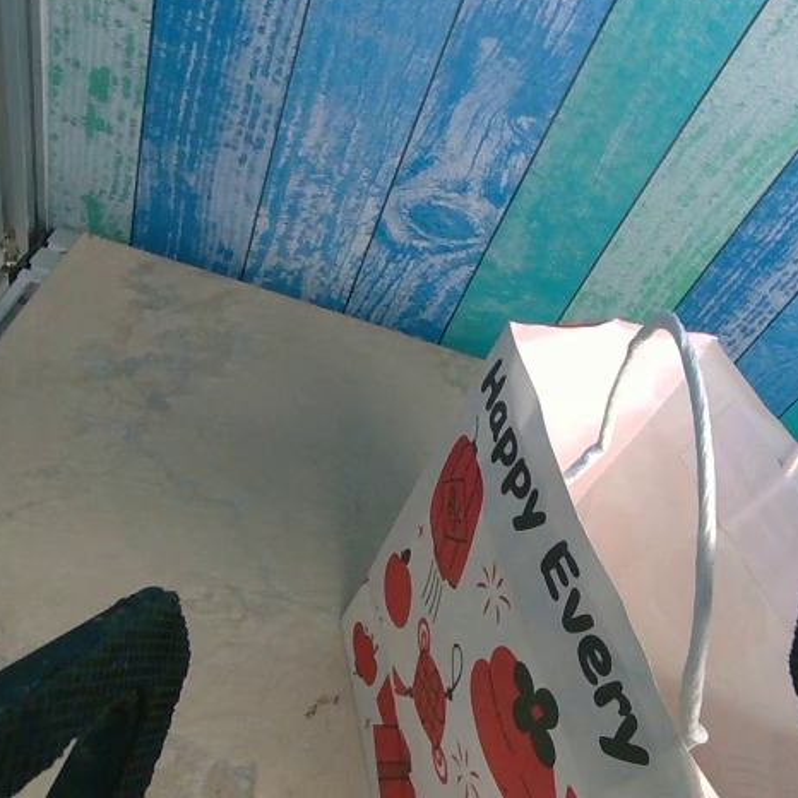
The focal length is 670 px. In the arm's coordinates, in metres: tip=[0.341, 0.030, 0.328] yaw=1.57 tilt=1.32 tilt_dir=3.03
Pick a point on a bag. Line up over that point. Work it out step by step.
Bag: at (619, 543)
Going straight down, the gripper lands: below the image
Gap right in the image ≈ 0.144 m
Gap up in the image ≈ 0.154 m
Image right, in the arm's axes = (cos(yaw), sin(yaw)) = (cos(1.57), sin(1.57)) = (0.001, 1.000)
Image up, in the arm's axes = (-sin(yaw), cos(yaw)) = (-1.000, 0.001)
Move = gap right × image right + gap up × image up = 0.144 × (0.001, 1.000) + 0.154 × (-1.000, 0.001) = (-0.154, 0.144) m
Target = tip + move = (0.341, 0.030) + (-0.154, 0.144) = (0.187, 0.174) m
Distance to move = √((-0.154)² + 0.144²) = 0.211 m
Lined up to begin with (within 0.02 m)? 0.211 ≥ 0.02, so no
